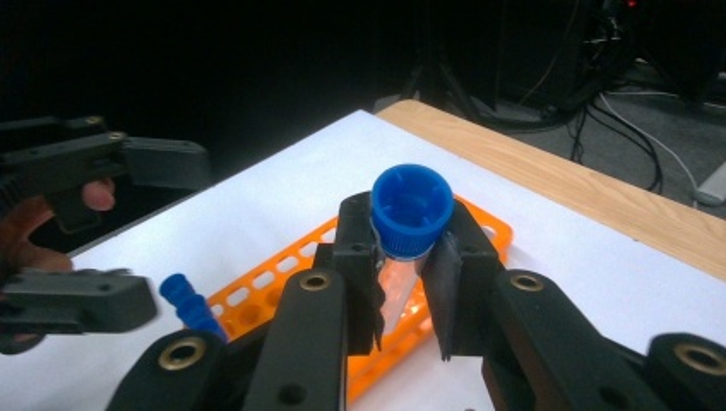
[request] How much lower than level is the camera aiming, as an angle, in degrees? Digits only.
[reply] 42
